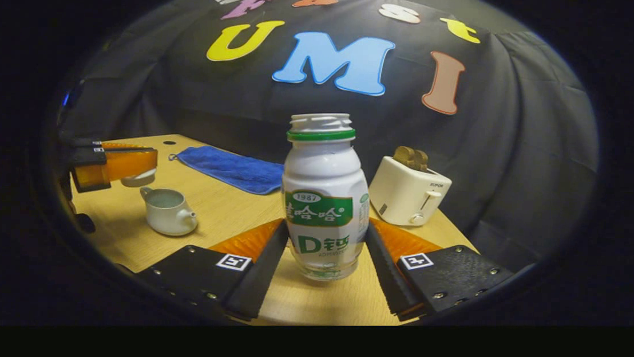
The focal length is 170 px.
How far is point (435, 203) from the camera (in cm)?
30.1
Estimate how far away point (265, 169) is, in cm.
42.7
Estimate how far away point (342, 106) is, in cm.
47.7
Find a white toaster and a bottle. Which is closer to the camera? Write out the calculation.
White toaster: at (408, 191), depth ≈ 30.4 cm
Bottle: at (324, 181), depth ≈ 9.6 cm
Comparison: 9.6 < 30.4
Answer: bottle
